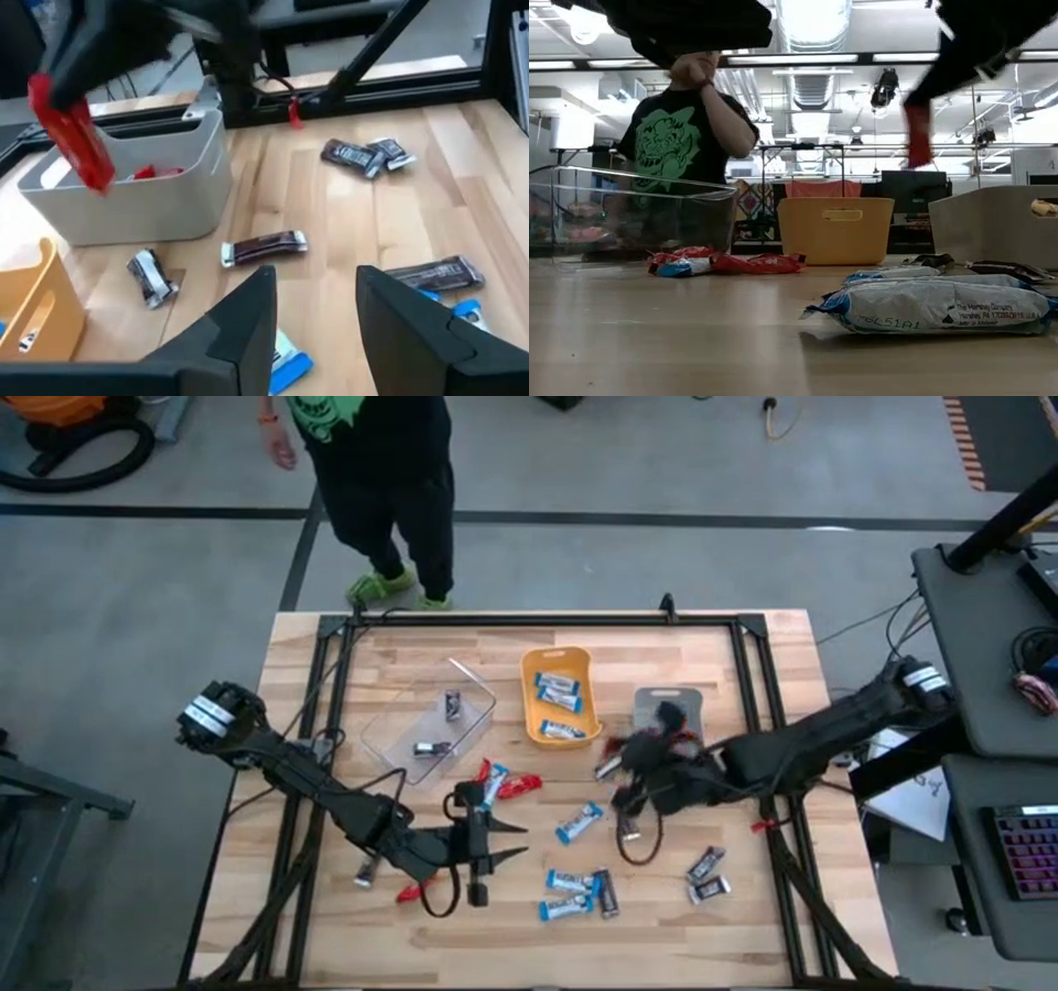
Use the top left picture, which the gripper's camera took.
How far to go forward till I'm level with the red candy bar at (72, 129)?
0.151 m
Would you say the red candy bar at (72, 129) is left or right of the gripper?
Left
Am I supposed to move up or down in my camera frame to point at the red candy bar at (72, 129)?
Up
